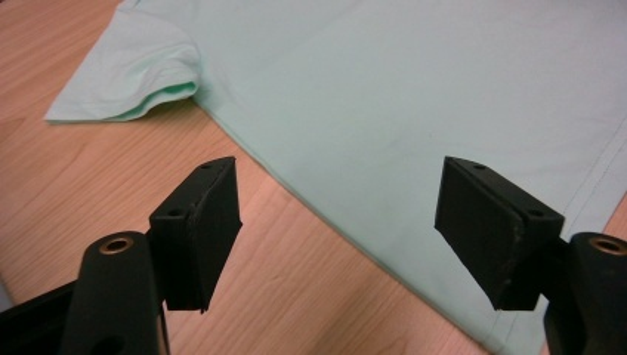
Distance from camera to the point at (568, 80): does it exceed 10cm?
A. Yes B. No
A.
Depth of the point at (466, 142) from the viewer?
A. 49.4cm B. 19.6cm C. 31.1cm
B.
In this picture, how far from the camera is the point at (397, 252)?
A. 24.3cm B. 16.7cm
B.
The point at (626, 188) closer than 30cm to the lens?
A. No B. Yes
B.
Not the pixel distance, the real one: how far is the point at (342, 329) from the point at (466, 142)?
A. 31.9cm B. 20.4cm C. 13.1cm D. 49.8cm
C.
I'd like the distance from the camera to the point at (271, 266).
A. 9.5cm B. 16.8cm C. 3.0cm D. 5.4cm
B.
